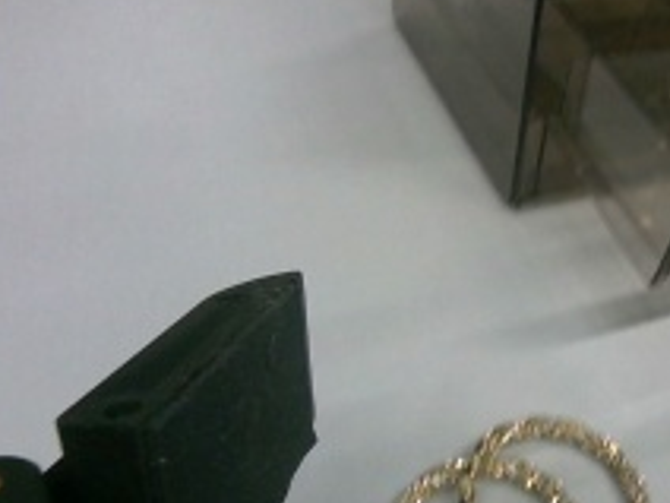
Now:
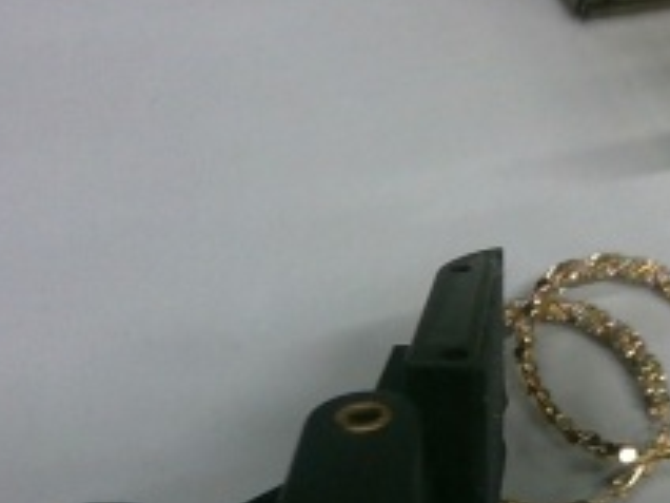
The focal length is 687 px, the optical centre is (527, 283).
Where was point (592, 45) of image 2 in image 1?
[523, 231]
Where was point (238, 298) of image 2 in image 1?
hidden
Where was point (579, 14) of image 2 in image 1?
[513, 204]
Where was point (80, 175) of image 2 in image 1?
[89, 363]
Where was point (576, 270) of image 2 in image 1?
[509, 432]
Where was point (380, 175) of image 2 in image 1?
[346, 353]
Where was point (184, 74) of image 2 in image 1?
[179, 268]
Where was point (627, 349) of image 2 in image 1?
[551, 499]
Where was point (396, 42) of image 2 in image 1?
[359, 234]
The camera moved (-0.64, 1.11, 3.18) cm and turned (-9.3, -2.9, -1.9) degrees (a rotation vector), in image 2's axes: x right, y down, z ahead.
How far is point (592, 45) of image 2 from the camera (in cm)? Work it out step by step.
In image 1: (523, 231)
Lens distortion: small
Without the rotation = (523, 231) rotated by (9.3, 2.9, 1.9) degrees = (562, 117)
Disparity in y = 117 − 45 = 72 px
Pixels from centre = 117 − 283 = -166 px
Depth = (focal length × move down − pixels from centre × move ahead) ÷ disparity = (687 × 1.11 − (-166) × 3.18) ÷ 72 = (762.57 − (-527.88)) ÷ 72 = 1290.45 ÷ 72 = 17.9 cm
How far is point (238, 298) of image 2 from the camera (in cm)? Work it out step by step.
In image 1: hidden, so can't triangulate
Depth ≈ 12.7 cm
